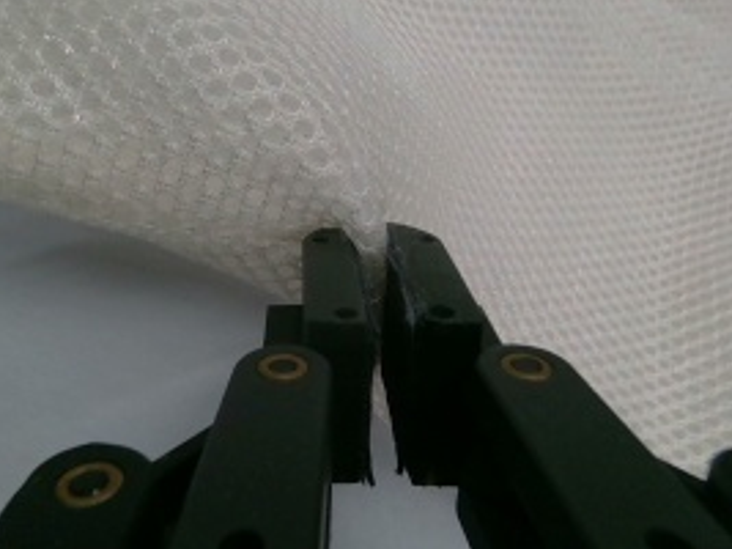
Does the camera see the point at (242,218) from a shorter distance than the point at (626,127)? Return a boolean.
True
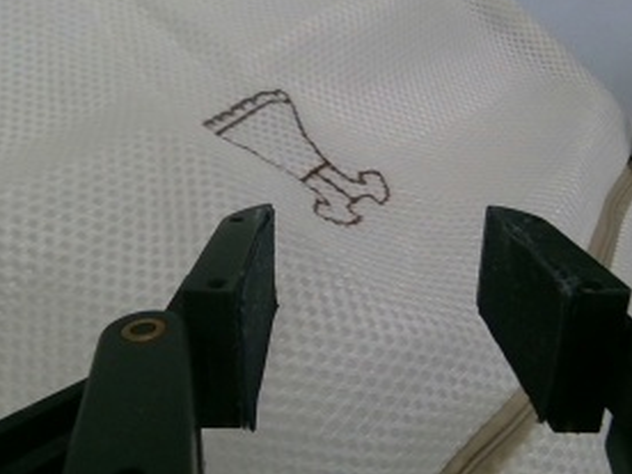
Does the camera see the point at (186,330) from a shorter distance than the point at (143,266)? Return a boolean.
True
